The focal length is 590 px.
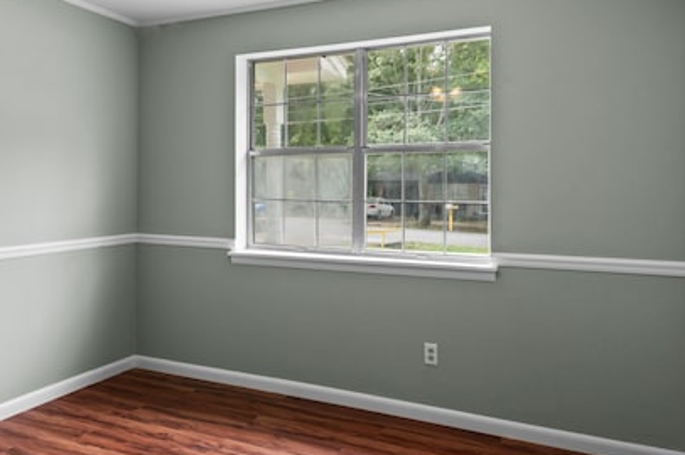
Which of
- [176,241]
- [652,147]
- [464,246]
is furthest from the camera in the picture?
[176,241]

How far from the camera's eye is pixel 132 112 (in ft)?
13.8

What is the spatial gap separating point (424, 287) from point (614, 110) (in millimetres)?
1365

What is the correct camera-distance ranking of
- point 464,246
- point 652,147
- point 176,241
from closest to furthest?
point 652,147, point 464,246, point 176,241

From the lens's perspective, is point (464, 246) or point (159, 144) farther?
point (159, 144)

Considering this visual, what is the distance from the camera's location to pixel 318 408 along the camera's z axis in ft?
12.2

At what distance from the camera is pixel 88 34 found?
149 inches

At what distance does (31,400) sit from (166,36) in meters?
2.61

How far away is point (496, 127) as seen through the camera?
3339mm

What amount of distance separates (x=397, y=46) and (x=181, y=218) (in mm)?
1918

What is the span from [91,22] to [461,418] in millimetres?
3414

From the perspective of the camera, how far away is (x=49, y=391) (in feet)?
12.0

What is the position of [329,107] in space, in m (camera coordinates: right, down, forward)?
(-0.09, -0.81, 3.92)

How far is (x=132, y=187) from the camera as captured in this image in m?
4.27

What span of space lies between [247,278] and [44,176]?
146cm

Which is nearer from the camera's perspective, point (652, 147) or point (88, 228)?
point (652, 147)

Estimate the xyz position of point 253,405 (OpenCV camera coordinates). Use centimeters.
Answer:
(-56, 110, 373)

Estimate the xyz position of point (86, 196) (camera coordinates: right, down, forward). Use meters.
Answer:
(-1.73, -0.21, 3.87)

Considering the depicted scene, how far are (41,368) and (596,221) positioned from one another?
331cm

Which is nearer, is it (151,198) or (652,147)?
(652,147)

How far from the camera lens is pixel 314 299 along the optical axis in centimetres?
383

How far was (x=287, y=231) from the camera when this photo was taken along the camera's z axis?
13.5 feet

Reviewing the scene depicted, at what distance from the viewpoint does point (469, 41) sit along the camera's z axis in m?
3.48
